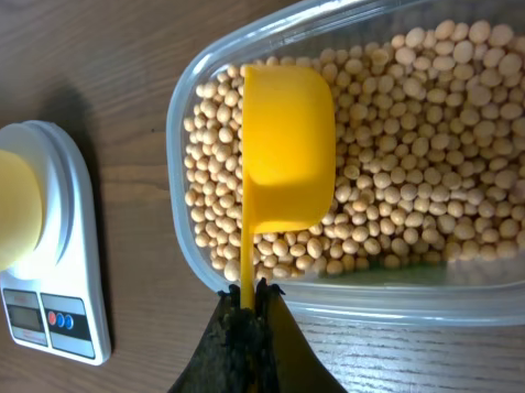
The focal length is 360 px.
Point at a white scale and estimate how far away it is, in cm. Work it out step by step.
Position in the image: (51, 283)
Edges: (31, 122), (60, 354)
Apparent size = sqrt((60 - 31)^2 + (354 - 122)^2) = 234 px
True size ≈ 21.5 cm
Distance = focal length * true size / apparent size = 360 * 21.5 / 234 = 33.1 cm
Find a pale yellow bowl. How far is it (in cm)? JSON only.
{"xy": [2, 226], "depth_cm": 25.8}
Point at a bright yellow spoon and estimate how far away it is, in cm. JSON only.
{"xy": [288, 141], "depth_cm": 11.4}
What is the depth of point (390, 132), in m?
0.146
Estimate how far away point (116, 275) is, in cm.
30.5
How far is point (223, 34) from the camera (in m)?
0.241
